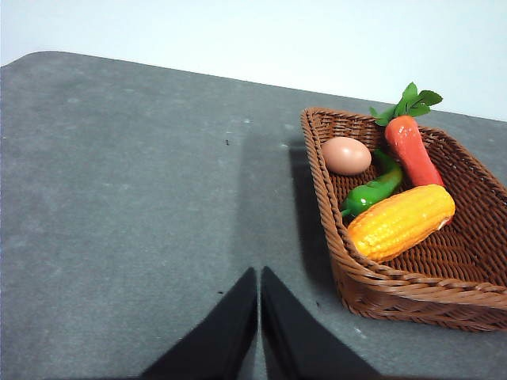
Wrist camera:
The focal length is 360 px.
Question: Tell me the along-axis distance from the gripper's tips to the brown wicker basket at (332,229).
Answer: approx. 11.7 centimetres

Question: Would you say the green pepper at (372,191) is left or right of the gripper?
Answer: right

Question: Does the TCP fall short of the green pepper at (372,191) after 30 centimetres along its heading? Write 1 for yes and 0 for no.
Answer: 0

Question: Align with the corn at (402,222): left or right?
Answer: right

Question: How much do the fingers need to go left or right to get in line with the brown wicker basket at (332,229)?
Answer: right by 4.9 centimetres

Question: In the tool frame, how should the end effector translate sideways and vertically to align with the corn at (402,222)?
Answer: right by 11.4 centimetres / down by 5.6 centimetres

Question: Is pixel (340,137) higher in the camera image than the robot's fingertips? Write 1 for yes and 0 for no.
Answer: 1

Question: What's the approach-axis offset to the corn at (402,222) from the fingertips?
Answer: approx. 15.9 centimetres

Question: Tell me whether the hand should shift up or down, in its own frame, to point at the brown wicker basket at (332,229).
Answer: down

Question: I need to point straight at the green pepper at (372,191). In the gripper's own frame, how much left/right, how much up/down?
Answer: right by 10.9 centimetres / down by 5.2 centimetres

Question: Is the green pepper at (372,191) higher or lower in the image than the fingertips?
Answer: higher

